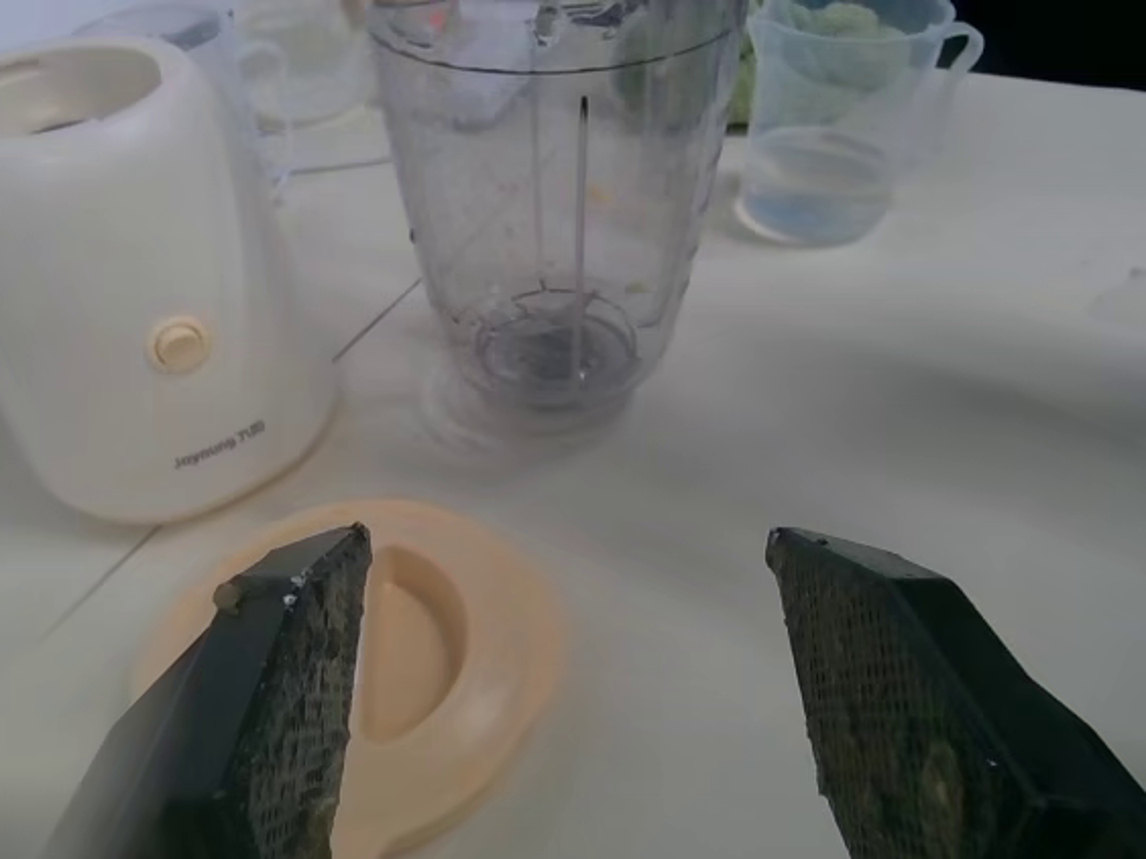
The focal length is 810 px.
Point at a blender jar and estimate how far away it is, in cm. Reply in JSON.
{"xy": [560, 127], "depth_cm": 23.7}
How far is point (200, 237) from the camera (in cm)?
27.6
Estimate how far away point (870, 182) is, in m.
0.435
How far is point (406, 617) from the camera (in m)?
0.273
